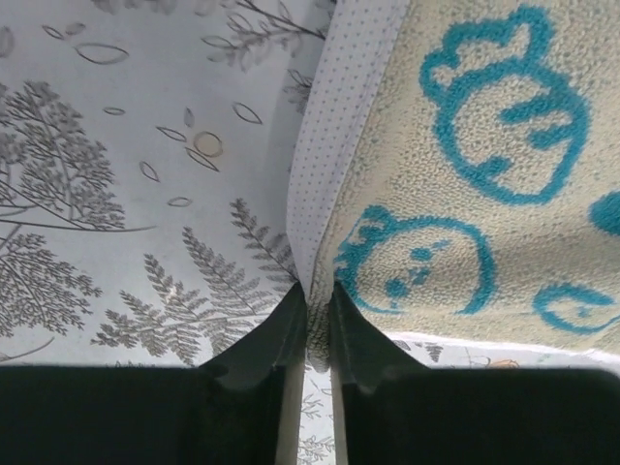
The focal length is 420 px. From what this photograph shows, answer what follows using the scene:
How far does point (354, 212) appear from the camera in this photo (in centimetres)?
12.7

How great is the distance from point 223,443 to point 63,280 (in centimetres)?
13.0

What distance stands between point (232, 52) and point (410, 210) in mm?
67

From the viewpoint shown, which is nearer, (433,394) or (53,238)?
(433,394)

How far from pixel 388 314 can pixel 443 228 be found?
0.040 meters

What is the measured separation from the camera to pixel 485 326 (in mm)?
160

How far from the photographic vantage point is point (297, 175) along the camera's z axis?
118 mm

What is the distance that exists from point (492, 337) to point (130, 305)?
0.460 feet

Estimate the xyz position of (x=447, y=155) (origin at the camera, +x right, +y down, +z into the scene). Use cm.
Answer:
(3.9, -2.2, 11.6)

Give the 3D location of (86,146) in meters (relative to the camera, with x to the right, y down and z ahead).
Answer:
(-0.060, -0.023, 0.114)

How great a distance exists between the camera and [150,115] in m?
0.109

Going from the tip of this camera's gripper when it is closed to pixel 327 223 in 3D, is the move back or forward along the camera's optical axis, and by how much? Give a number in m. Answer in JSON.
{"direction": "back", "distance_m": 0.024}

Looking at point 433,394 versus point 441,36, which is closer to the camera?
point 433,394

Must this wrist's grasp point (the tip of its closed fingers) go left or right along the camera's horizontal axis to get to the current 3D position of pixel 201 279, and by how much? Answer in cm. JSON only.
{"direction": "left", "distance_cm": 4.0}

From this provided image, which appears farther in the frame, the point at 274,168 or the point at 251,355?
the point at 274,168

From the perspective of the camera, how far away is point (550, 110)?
0.108 metres

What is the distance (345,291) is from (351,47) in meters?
0.071

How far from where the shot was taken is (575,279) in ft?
0.473

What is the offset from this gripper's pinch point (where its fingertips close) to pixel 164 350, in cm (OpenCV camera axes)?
(-6.1, 2.6, 1.9)

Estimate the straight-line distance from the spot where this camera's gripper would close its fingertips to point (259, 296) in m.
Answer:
0.021

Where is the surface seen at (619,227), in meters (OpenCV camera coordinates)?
(0.102, -0.002, 0.132)

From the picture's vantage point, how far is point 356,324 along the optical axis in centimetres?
10.1

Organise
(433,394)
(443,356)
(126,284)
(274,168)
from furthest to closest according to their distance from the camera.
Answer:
(443,356)
(126,284)
(274,168)
(433,394)

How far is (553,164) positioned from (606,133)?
0.015 metres

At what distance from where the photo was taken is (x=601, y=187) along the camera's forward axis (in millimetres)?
123

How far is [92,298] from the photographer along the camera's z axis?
149mm

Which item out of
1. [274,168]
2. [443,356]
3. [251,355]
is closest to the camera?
[251,355]
